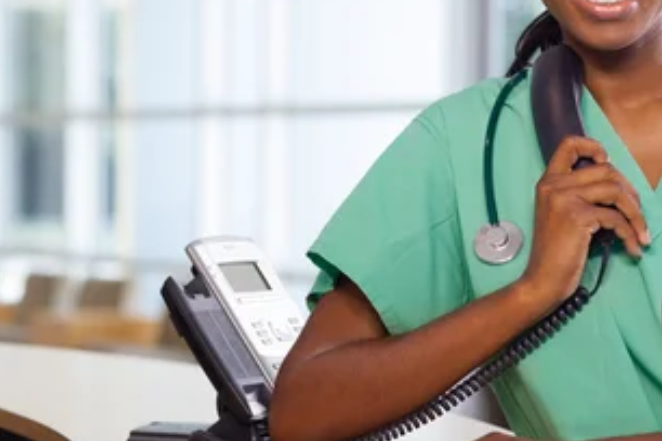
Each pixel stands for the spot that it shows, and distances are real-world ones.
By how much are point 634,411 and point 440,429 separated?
1.72 ft

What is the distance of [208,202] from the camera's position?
867 cm

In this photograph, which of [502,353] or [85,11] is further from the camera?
[85,11]

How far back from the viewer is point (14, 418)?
7.60 ft

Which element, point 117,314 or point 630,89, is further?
point 117,314

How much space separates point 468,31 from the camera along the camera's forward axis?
723 centimetres

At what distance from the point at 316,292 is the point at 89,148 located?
8.26 metres

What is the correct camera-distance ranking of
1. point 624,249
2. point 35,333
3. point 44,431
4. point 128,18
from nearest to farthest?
1. point 624,249
2. point 44,431
3. point 35,333
4. point 128,18

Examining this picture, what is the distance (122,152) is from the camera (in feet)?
31.4

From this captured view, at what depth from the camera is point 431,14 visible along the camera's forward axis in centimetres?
739

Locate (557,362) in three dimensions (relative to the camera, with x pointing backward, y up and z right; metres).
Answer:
(-1.69, -0.13, 0.21)

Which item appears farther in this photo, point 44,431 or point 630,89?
point 44,431

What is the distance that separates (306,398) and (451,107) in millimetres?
325

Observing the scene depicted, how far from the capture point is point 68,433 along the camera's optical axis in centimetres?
215

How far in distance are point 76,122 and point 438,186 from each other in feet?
27.8

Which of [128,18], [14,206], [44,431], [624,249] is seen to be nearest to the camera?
[624,249]

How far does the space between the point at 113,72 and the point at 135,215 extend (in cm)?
81

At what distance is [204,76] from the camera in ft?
28.3

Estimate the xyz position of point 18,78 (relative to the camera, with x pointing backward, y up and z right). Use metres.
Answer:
(-11.09, 0.87, -1.91)

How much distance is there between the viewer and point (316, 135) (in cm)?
806

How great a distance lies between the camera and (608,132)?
1759mm

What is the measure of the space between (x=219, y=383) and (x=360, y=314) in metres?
0.28

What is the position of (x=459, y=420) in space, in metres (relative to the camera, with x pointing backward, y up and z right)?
(-2.23, -0.25, 0.16)
